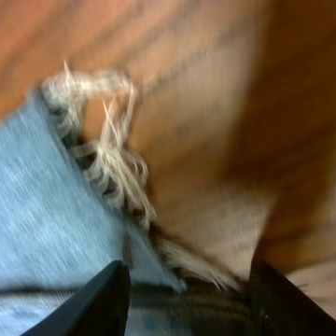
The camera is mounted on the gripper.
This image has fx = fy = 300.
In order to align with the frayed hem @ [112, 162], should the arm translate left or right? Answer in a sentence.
Compared with the jaws, the frayed hem @ [112, 162] is off to the left.
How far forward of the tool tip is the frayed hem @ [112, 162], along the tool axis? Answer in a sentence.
The forward offset of the frayed hem @ [112, 162] from the gripper's fingertips along the tool axis is 0.9 centimetres.
